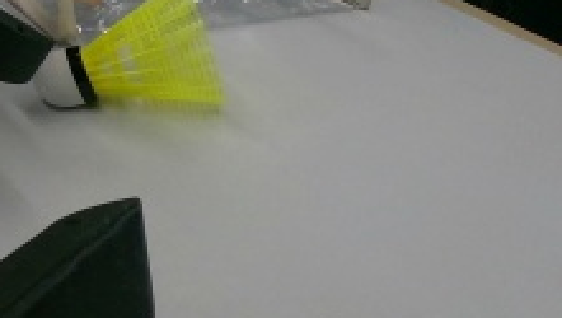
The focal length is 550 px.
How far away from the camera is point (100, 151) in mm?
259

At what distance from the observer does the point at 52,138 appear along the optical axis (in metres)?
0.26

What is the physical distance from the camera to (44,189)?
0.23m

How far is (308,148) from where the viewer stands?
27.8 centimetres

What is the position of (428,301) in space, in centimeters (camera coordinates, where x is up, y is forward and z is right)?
(-5.3, 19.8, 5.5)

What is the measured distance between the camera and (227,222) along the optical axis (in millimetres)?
226

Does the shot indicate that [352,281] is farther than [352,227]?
No

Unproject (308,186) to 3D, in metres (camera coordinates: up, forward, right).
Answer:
(-0.013, 0.251, 0.013)

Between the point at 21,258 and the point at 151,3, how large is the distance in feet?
0.75

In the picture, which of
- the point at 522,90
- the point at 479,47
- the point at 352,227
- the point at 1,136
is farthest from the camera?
the point at 479,47

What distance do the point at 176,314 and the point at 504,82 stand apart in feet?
0.96

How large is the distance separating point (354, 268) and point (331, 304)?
21 millimetres

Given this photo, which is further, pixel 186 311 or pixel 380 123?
pixel 380 123

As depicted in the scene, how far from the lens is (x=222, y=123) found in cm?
28.9

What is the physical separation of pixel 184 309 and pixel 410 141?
160 millimetres

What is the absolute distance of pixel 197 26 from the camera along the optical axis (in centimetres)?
27.0

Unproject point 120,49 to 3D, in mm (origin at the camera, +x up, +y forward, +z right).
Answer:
(51, 279, -74)

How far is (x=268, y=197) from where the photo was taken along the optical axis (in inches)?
9.54

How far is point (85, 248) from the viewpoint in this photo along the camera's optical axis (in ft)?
0.24

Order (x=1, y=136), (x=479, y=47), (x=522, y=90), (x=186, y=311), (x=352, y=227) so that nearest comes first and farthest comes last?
(x=186, y=311) → (x=352, y=227) → (x=1, y=136) → (x=522, y=90) → (x=479, y=47)

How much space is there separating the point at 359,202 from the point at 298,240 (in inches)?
1.56

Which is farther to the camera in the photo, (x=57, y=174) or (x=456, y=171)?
(x=456, y=171)

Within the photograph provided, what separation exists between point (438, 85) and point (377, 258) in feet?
0.60
